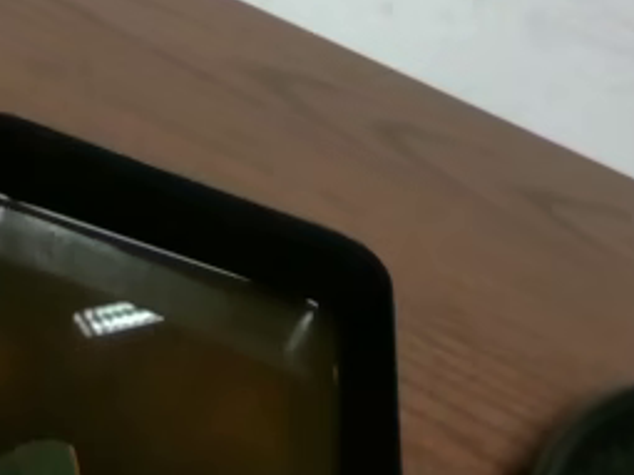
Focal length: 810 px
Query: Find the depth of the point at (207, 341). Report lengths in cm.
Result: around 32.8 cm
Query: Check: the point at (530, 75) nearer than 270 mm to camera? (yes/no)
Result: no
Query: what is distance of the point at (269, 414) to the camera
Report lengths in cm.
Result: around 31.6 cm
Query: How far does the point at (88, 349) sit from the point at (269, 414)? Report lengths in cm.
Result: around 7.3 cm
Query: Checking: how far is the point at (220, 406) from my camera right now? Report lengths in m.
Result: around 0.308 m
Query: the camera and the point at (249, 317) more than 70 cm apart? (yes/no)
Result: no
